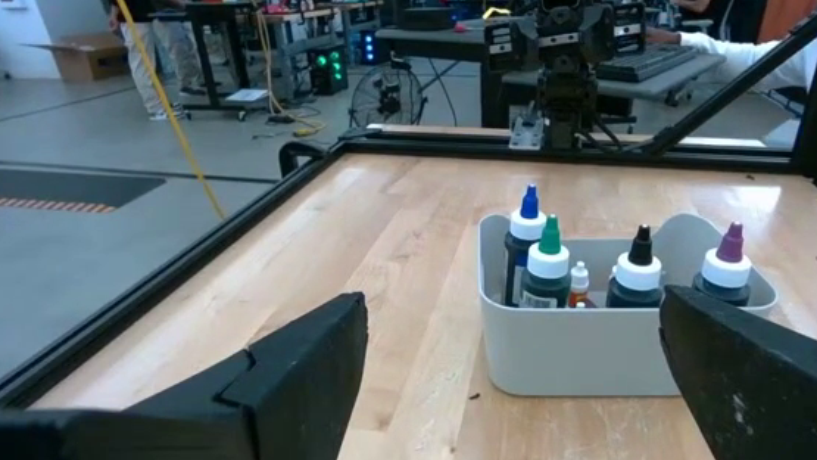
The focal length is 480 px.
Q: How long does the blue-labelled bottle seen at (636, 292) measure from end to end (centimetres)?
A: 4.3 centimetres
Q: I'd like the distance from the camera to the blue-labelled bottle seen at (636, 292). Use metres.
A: 0.298 metres
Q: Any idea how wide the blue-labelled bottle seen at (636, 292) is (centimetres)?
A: 2.8 centimetres
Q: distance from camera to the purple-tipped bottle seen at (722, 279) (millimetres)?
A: 293 millimetres
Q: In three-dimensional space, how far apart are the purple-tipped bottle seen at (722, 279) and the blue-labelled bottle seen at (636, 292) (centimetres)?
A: 5.3 centimetres
